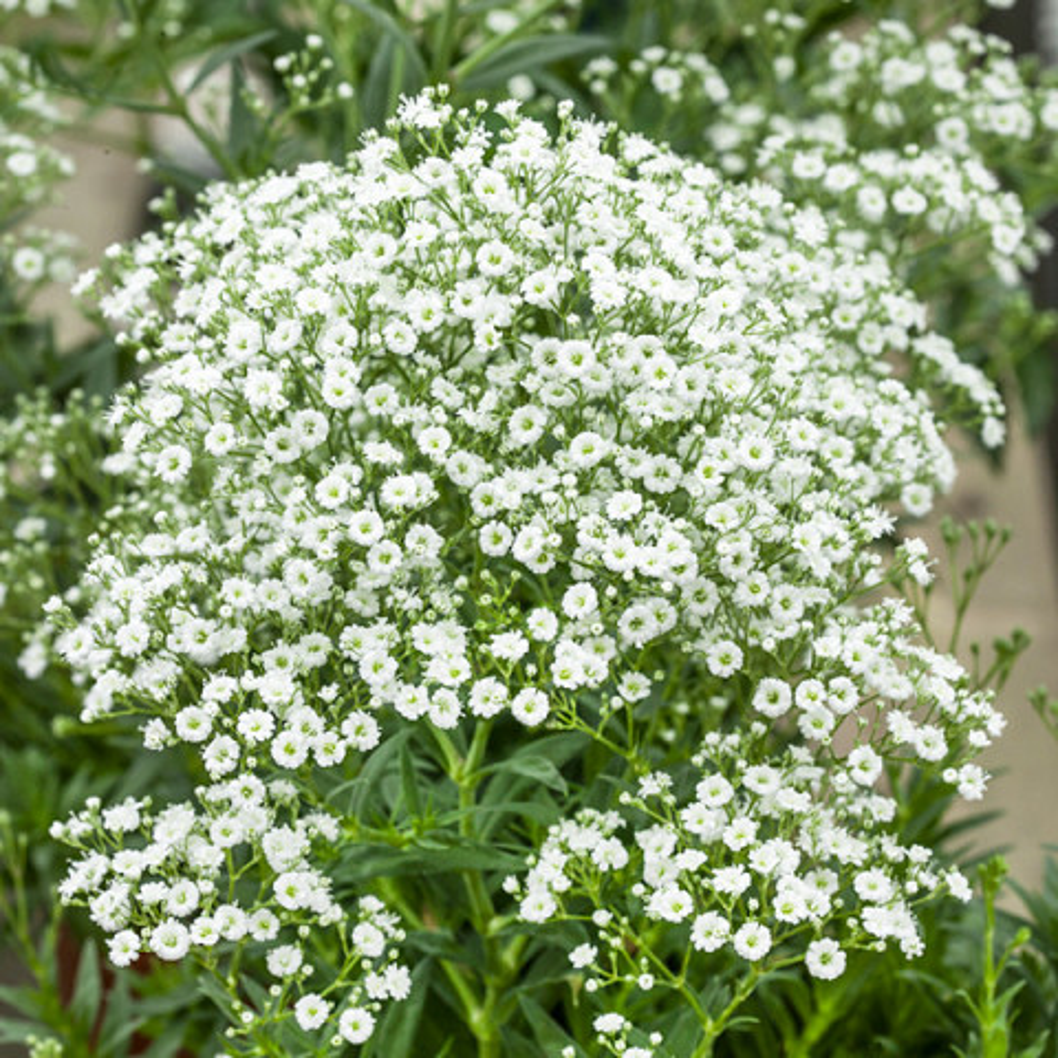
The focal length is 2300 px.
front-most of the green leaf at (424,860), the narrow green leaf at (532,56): green leaf
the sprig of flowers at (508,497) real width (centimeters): 18
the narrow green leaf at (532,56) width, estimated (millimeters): 8
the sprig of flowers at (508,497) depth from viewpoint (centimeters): 41
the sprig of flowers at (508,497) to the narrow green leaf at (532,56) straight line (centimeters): 17
